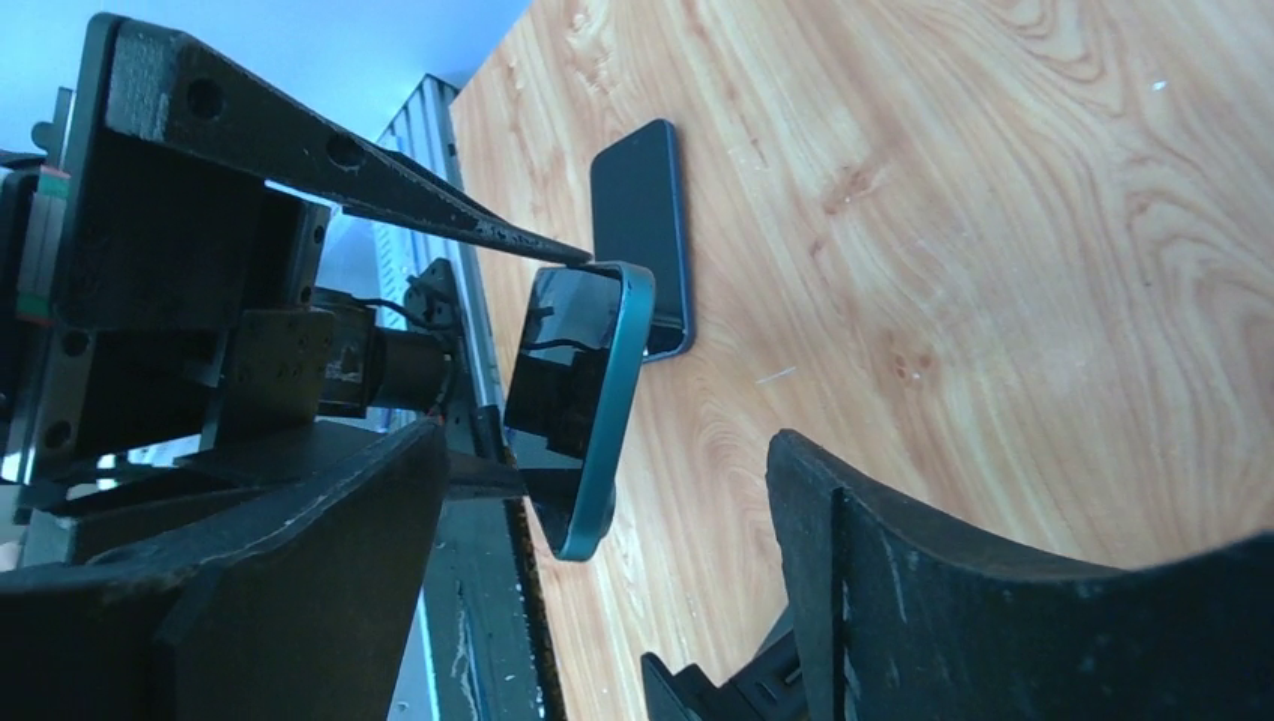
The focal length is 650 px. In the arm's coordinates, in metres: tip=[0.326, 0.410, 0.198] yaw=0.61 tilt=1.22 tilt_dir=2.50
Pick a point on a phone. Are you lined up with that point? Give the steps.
Phone: pixel (591, 308)
Where the gripper would land if lowered vertically: (604, 434)
Offset right in the picture ≈ -0.002 m
Offset up in the picture ≈ 0.030 m
Picture right, in the arm's axes = (cos(yaw), sin(yaw)) = (cos(0.61), sin(0.61)) = (0.820, 0.573)
Picture up, in the arm's axes = (-sin(yaw), cos(yaw)) = (-0.573, 0.820)
Move = offset right · picture right + offset up · picture up = -0.002 · (0.820, 0.573) + 0.030 · (-0.573, 0.820) = (-0.019, 0.023) m
Target = tip + move = (0.326, 0.410) + (-0.019, 0.023) = (0.307, 0.433) m
Distance to move = √((-0.019)² + 0.023²) = 0.030 m
Lined up (within 0.02 m)? 0.030 ≥ 0.02, so no
